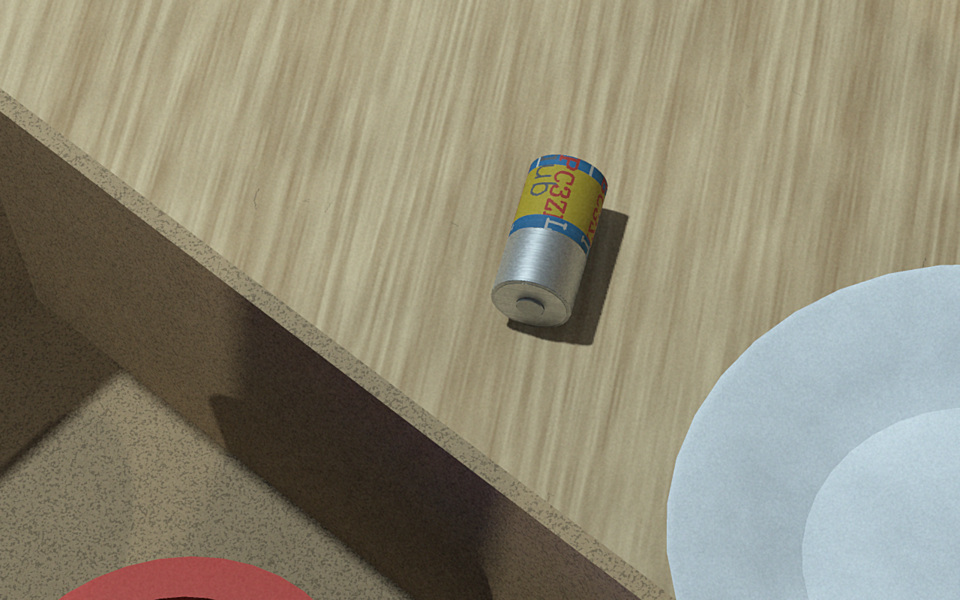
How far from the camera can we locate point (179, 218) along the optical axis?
1058 millimetres

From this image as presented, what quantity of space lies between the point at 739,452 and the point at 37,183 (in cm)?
22.5

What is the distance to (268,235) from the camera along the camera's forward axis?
3.448 feet

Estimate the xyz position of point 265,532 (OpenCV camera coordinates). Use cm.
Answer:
(-6.6, 7.1, 98.5)

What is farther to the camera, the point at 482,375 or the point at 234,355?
the point at 482,375

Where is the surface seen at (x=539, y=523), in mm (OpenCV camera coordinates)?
(16, 59, 844)

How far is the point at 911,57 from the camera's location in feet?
3.504

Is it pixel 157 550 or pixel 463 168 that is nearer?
pixel 157 550

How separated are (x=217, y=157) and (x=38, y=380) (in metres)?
0.102

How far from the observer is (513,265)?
1006 millimetres

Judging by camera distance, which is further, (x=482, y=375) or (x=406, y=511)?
(x=482, y=375)

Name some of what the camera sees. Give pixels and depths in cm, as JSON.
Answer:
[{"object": "battery", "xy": [550, 241], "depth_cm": 100.9}]

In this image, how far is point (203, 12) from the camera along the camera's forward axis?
110.6 centimetres

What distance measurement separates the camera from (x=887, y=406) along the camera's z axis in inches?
38.86

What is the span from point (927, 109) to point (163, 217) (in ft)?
0.920

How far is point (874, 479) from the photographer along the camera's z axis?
38.41 inches

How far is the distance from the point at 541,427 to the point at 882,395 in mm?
106

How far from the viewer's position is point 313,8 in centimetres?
110.2
